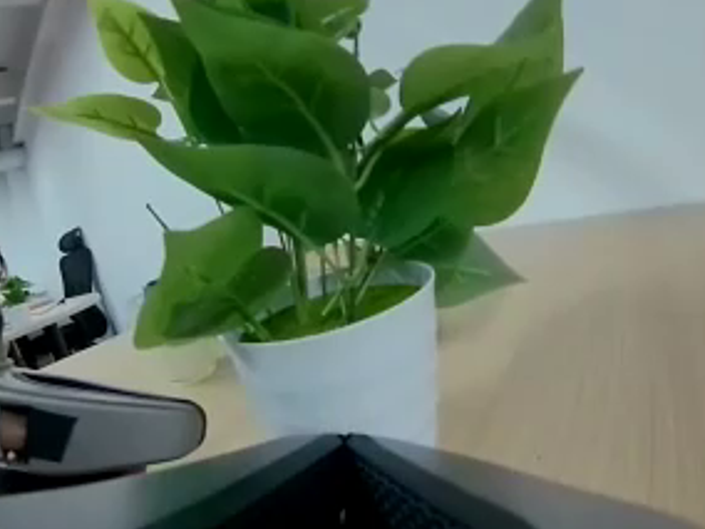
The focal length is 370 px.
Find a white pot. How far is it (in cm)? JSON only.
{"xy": [341, 363], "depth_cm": 14.3}
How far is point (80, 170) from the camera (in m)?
2.18
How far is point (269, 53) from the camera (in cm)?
12.3
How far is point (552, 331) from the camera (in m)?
0.27
